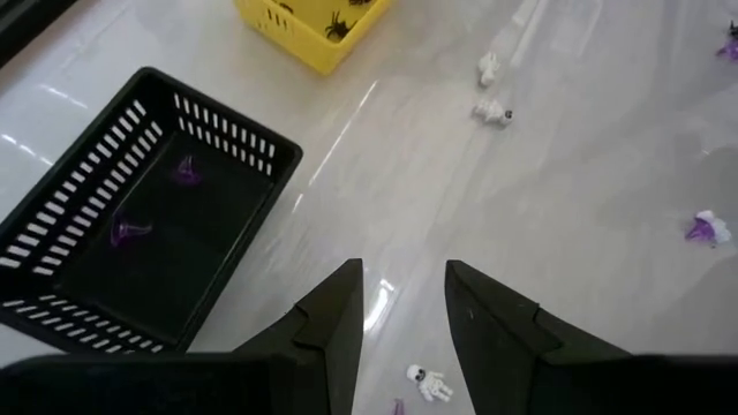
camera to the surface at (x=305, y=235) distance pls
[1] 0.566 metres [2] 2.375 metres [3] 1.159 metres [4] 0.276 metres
4
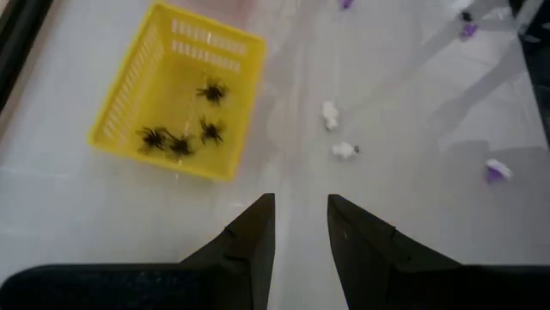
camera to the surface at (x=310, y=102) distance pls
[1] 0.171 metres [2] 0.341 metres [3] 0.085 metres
2
